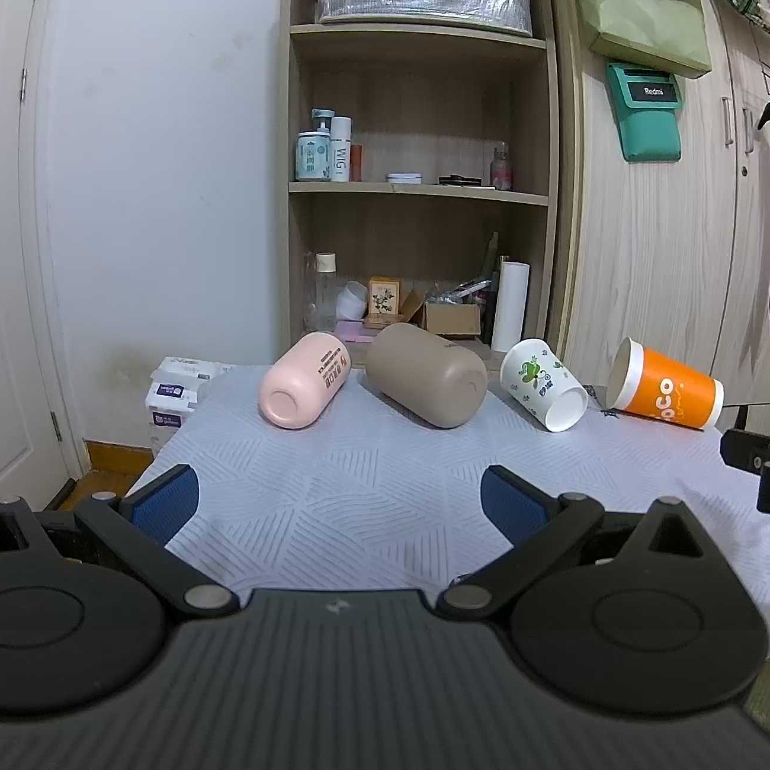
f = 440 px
To help someone find the tan bottle near <436, 378>, should I tell them to look left of the orange paper cup in the image?

yes

Suppose a calibration error shifted a marker from the tan bottle near <436, 378> to the orange paper cup. In which direction is the shift, left or right?

right

